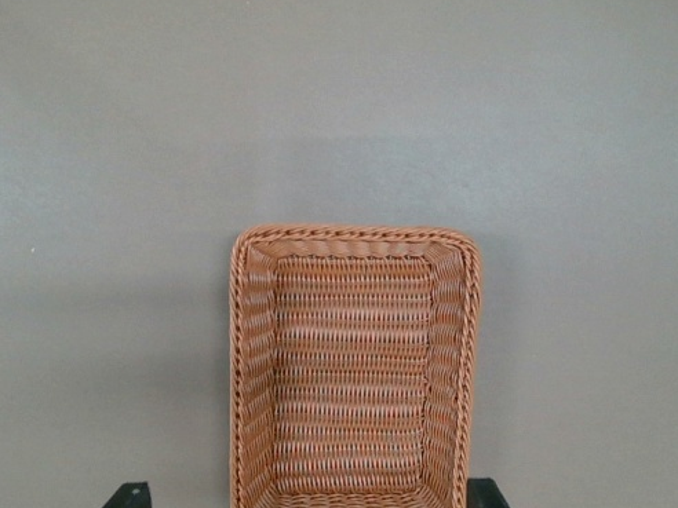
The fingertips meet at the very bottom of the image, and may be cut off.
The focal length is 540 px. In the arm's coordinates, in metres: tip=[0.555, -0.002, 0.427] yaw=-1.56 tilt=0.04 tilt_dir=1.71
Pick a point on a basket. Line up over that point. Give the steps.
Basket: pixel (353, 391)
Spot straight below the gripper: (345, 304)
Offset right in the image ≈ 0.007 m
Offset up in the image ≈ -0.098 m
Image right, in the arm's axes = (cos(yaw), sin(yaw)) = (cos(-1.56), sin(-1.56)) = (0.011, -1.000)
Image up, in the arm's axes = (-sin(yaw), cos(yaw)) = (1.000, 0.011)
Move = offset right × image right + offset up × image up = 0.007 × (0.011, -1.000) + (-0.098) × (1.000, 0.011) = (-0.098, -0.008) m
Goal = tip + move = (0.555, -0.002) + (-0.098, -0.008) = (0.457, -0.010) m
Distance to move = √((-0.098)² + (-0.008)²) = 0.098 m
Lined up before moving (within 0.02 m)? 0.098 ≥ 0.02, so no
